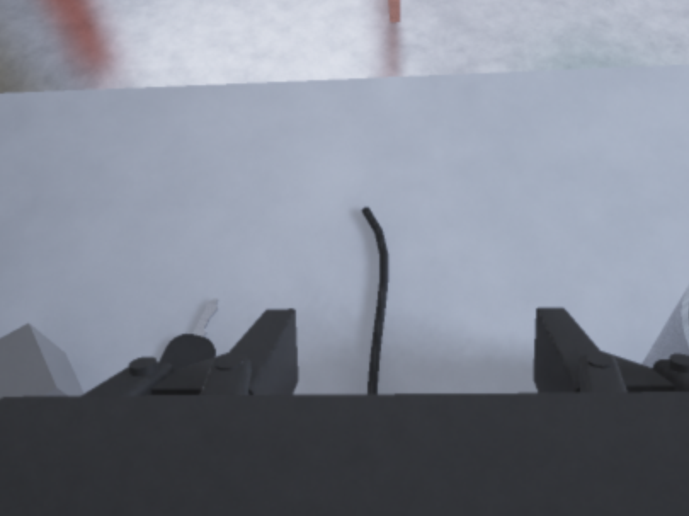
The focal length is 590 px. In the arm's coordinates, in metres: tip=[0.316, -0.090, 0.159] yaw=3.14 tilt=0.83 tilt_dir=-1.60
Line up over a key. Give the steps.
Key: at (193, 343)
Spot straight below the gripper: (406, 489)
Error right in the picture ≈ -0.117 m
Error up in the picture ≈ 0.074 m
Picture right, in the arm's axes = (cos(yaw), sin(yaw)) = (cos(3.14), sin(3.14)) = (-1.000, 0.002)
Picture up, in the arm's axes = (-sin(yaw), cos(yaw)) = (-0.002, -1.000)
Move = error right * picture right + error up * picture up = -0.117 * (-1.000, 0.002) + 0.074 * (-0.002, -1.000) = (0.117, -0.074) m
Goal = tip + move = (0.316, -0.090) + (0.117, -0.074) = (0.433, -0.164) m
Distance to move = sqrt(0.117^2 + (-0.074)^2) = 0.138 m
Already lined up (within 0.02 m)? 0.138 >= 0.02, so no
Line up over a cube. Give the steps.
Cube: at (33, 366)
Spot straight below the gripper: (406, 489)
Error right in the picture ≈ -0.175 m
Error up in the picture ≈ 0.047 m
Picture right, in the arm's axes = (cos(yaw), sin(yaw)) = (cos(3.14), sin(3.14)) = (-1.000, 0.002)
Picture up, in the arm's axes = (-sin(yaw), cos(yaw)) = (-0.002, -1.000)
Move = error right * picture right + error up * picture up = -0.175 * (-1.000, 0.002) + 0.047 * (-0.002, -1.000) = (0.175, -0.047) m
Goal = tip + move = (0.316, -0.090) + (0.175, -0.047) = (0.491, -0.137) m
Distance to move = sqrt(0.175^2 + (-0.047)^2) = 0.181 m
Already lined up (within 0.02 m)? 0.181 >= 0.02, so no
